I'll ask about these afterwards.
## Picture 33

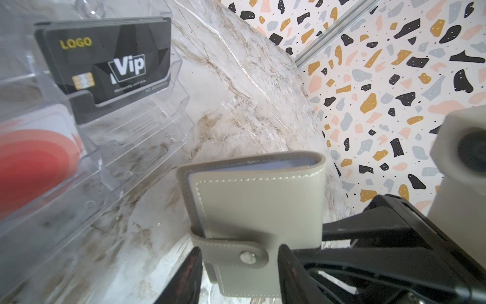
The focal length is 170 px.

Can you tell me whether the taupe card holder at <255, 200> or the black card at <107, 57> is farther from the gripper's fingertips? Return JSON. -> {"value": "black card"}
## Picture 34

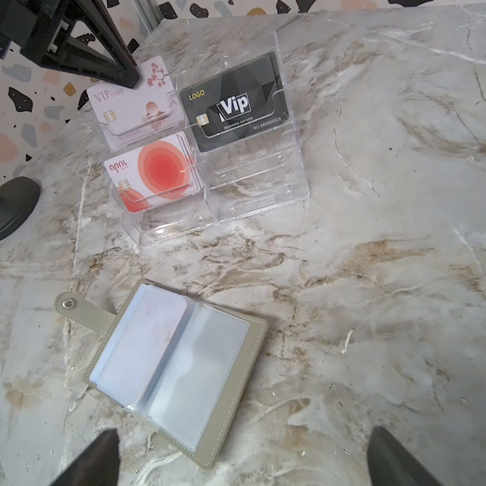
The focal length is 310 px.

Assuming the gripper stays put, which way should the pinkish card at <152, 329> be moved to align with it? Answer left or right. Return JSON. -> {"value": "right"}
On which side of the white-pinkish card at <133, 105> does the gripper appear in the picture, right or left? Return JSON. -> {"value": "right"}
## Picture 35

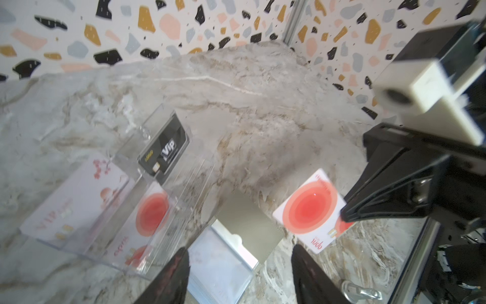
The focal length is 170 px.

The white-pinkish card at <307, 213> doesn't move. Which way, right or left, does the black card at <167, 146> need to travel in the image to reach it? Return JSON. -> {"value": "right"}
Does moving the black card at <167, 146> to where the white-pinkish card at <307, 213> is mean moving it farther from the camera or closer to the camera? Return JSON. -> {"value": "closer"}
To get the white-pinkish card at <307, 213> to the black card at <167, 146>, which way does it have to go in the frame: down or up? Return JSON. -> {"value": "up"}
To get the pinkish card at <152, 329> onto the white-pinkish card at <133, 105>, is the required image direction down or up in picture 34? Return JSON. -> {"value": "up"}
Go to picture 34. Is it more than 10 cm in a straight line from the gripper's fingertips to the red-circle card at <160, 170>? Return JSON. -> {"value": true}
